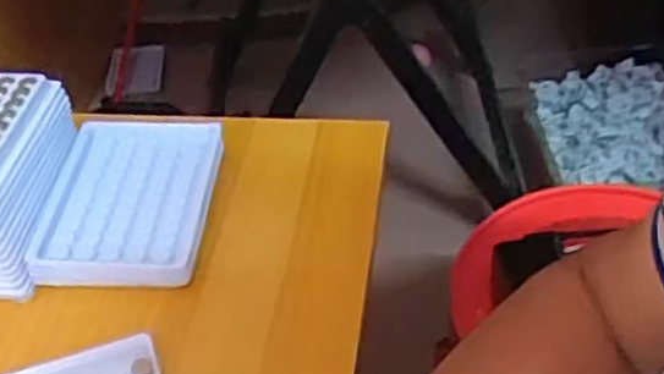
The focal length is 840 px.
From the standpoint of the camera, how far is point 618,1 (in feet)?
5.179

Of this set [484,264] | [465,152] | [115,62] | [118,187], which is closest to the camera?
[118,187]

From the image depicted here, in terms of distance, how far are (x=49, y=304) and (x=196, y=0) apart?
105.8 cm

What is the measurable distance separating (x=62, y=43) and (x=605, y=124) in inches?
41.32

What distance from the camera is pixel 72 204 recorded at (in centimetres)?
51.8

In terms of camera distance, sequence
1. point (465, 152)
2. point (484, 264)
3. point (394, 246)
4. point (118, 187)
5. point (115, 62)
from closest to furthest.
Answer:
point (118, 187) → point (484, 264) → point (465, 152) → point (394, 246) → point (115, 62)

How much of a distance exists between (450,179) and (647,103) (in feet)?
0.912

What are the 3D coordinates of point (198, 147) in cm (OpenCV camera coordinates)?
(-8.9, -2.6, 55.6)

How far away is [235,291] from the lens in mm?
488

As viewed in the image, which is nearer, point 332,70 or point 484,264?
point 484,264

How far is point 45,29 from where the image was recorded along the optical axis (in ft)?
5.180

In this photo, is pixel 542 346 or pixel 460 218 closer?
pixel 542 346

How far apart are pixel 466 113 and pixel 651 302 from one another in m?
1.143

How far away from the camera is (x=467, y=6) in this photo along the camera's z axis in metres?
1.439

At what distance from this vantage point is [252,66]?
153.2 centimetres

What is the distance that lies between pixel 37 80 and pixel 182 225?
13.4 cm

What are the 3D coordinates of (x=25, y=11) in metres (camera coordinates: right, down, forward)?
(-0.558, -0.319, 1.511)

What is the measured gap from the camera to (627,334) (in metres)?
0.351

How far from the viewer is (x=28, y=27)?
1.546 m

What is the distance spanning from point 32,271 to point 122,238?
0.055 m

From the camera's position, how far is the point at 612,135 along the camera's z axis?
109.2 cm

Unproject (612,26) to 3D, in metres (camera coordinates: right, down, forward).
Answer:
(0.534, -0.307, 1.616)

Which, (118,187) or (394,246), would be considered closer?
(118,187)
